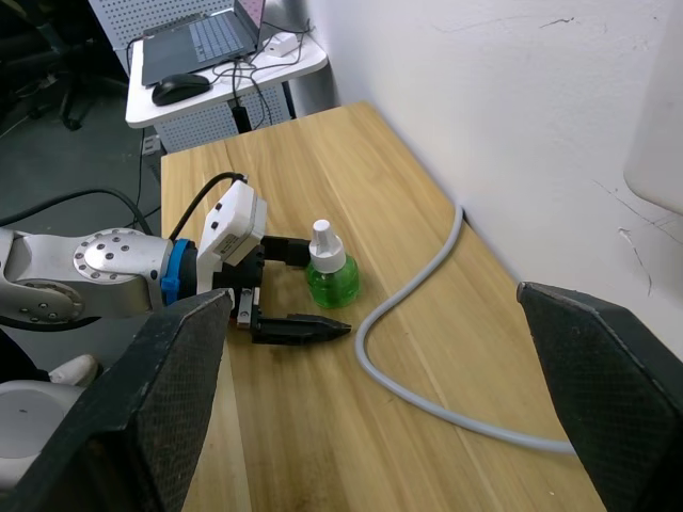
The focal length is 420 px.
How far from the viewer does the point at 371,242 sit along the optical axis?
1.338 ft

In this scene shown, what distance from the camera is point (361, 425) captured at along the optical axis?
0.936 feet

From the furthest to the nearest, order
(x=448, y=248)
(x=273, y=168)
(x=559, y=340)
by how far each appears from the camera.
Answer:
1. (x=273, y=168)
2. (x=448, y=248)
3. (x=559, y=340)

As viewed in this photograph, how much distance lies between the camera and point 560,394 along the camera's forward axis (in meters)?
0.086

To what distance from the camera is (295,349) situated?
1.100 ft

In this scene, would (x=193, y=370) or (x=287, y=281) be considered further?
(x=287, y=281)

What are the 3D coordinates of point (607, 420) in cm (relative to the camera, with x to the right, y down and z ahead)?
(4.6, 2.8, 7.1)

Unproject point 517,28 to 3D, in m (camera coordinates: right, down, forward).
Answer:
(0.122, -0.159, 0.282)

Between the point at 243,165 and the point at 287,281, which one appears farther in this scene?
the point at 243,165

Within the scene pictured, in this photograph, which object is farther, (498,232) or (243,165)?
(243,165)

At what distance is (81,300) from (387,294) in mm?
241

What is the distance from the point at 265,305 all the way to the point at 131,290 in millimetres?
111

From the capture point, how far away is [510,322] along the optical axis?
32.4 cm

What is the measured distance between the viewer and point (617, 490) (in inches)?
2.72

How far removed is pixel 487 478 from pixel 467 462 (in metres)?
0.014

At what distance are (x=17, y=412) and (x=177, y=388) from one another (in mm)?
319

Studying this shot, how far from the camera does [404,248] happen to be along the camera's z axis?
15.59 inches

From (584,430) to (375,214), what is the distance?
36.7 cm

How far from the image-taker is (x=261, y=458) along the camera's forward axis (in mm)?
281

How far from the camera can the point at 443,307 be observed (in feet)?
1.125

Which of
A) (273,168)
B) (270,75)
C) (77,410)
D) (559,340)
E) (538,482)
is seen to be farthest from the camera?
(270,75)

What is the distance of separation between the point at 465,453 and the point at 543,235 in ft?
0.598

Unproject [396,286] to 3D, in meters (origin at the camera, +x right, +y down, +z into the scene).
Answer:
(0.048, 0.026, 0.366)
